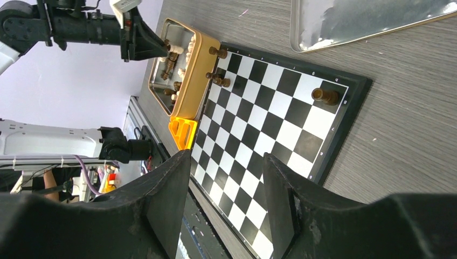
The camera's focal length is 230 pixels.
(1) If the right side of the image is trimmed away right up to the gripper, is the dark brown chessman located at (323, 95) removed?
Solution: Yes.
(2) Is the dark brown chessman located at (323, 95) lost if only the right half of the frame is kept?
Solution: No.
